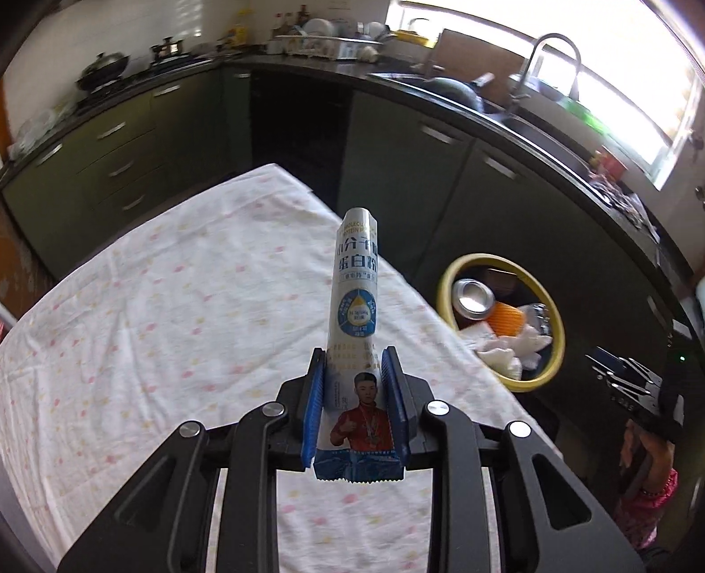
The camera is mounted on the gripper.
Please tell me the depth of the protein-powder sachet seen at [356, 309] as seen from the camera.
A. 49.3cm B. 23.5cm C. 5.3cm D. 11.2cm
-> D
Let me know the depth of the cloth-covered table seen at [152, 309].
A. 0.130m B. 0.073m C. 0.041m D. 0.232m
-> D
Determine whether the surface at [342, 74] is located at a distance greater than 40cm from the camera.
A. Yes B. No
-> A
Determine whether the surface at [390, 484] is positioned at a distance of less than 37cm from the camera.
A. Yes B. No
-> A
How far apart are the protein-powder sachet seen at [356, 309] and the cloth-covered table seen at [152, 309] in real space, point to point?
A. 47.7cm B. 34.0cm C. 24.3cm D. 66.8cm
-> C
